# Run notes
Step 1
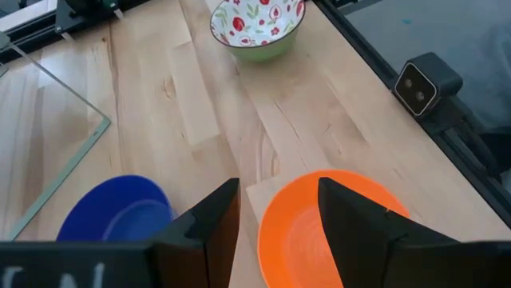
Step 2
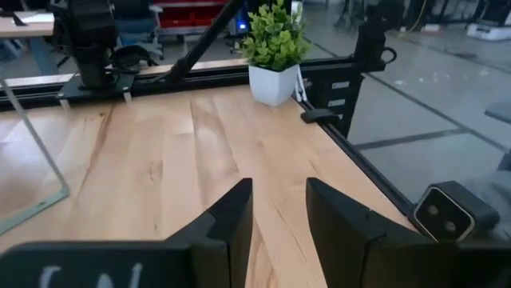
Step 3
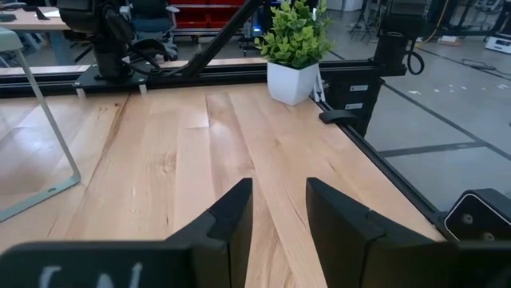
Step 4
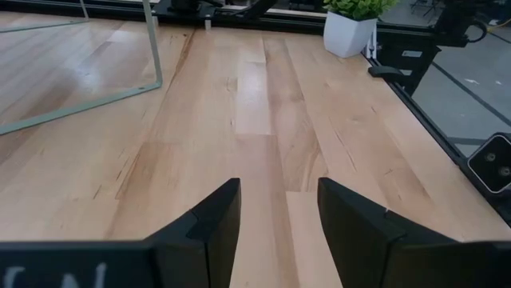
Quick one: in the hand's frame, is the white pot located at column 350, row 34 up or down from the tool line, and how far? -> 8.6 centimetres up
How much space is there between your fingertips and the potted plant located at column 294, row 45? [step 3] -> about 33.0 centimetres
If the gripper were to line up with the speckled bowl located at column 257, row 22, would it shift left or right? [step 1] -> left
